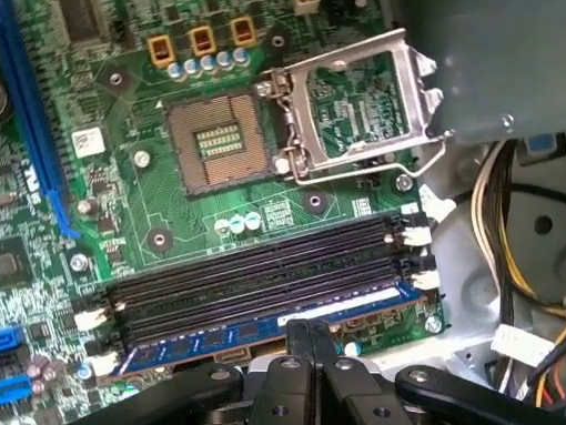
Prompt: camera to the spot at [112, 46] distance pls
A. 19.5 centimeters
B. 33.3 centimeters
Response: A. 19.5 centimeters

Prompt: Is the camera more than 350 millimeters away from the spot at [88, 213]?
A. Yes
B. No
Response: B. No

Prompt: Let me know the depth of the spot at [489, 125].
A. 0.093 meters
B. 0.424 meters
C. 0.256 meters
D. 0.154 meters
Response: D. 0.154 meters

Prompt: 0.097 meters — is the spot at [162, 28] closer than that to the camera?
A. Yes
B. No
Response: B. No

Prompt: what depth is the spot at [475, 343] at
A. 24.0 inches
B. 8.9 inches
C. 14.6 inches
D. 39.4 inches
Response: B. 8.9 inches

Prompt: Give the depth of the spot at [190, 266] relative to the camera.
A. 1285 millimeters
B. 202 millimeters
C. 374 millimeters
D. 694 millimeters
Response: B. 202 millimeters

